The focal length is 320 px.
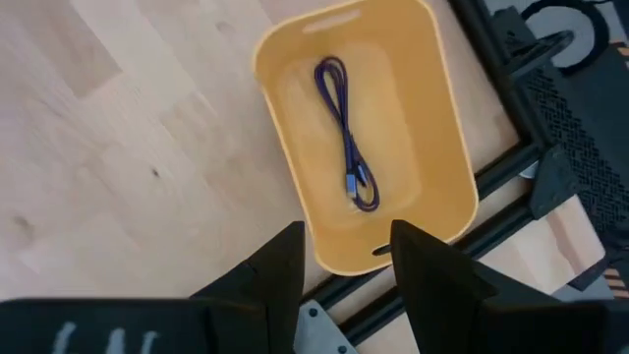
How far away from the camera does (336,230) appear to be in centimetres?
32.4

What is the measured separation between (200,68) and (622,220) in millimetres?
936

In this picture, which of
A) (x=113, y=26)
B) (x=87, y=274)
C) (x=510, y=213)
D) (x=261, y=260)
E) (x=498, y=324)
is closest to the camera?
(x=498, y=324)

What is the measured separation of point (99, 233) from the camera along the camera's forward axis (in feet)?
1.013

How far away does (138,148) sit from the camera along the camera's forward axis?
30.2cm

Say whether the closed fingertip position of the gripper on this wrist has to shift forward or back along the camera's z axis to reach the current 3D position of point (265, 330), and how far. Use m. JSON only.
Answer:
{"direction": "back", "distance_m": 0.052}

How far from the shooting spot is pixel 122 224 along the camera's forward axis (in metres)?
0.310

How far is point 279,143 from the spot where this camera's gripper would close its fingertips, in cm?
21.7

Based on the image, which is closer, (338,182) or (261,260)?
(261,260)

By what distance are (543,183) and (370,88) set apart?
21.5 centimetres

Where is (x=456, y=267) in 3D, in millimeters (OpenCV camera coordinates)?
(31, 20, 69)

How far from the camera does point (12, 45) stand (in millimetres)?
278

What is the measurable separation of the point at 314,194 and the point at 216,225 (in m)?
0.105

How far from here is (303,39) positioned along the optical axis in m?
0.264

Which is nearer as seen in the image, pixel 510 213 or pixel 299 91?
pixel 299 91

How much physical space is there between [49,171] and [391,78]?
1.121 ft

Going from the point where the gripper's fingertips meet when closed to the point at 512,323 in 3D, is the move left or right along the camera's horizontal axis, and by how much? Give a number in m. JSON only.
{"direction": "right", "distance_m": 0.020}

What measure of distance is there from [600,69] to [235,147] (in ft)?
4.928

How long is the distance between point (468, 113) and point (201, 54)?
10.85 inches

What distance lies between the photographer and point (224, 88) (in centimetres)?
30.2

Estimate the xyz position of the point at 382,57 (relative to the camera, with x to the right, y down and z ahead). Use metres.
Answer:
(0.068, -0.119, 0.310)

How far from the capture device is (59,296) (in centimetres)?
31.3

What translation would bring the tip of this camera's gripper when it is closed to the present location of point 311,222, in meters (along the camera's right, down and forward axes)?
(-0.013, 0.020, 0.165)

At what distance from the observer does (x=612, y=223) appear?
0.712 metres

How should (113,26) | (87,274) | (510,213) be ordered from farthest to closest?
(510,213), (87,274), (113,26)

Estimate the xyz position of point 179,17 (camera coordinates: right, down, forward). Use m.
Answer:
(-0.124, -0.149, 0.289)

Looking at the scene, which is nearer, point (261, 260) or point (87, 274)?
point (261, 260)
